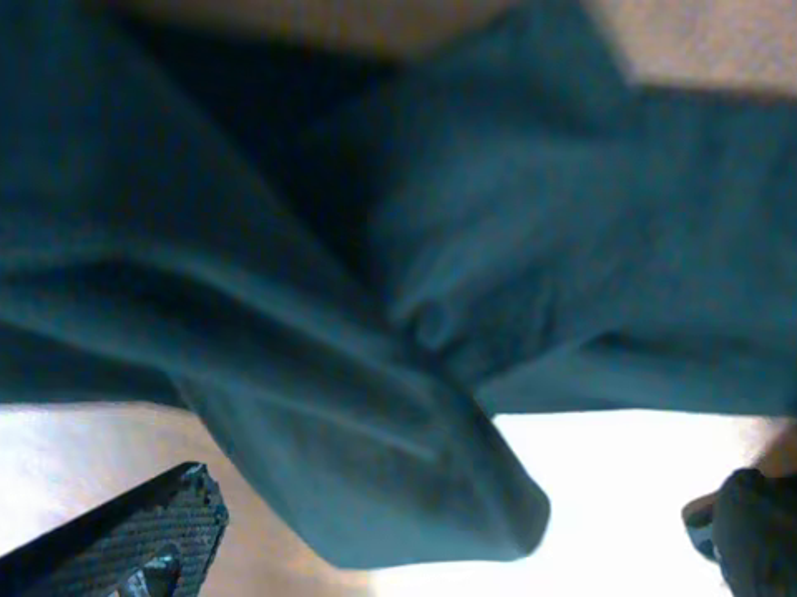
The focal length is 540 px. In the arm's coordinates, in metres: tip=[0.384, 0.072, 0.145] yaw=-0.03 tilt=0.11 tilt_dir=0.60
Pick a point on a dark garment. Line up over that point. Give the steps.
Dark garment: pixel (523, 237)
Spot straight below the gripper: (440, 254)
Gap right in the picture ≈ 0.037 m
Gap up in the picture ≈ 0.007 m
Picture right, in the arm's axes = (cos(yaw), sin(yaw)) = (cos(-0.03), sin(-0.03)) = (1.000, -0.030)
Picture up, in the arm's axes = (-sin(yaw), cos(yaw)) = (0.030, 1.000)
Move = gap right * picture right + gap up * picture up = 0.037 * (1.000, -0.030) + 0.007 * (0.030, 1.000) = (0.037, 0.006) m
Goal = tip + move = (0.384, 0.072) + (0.037, 0.006) = (0.421, 0.078) m
Length of the move = sqrt(0.037^2 + 0.006^2) = 0.037 m
Already lined up (within 0.02 m)? 0.037 >= 0.02, so no
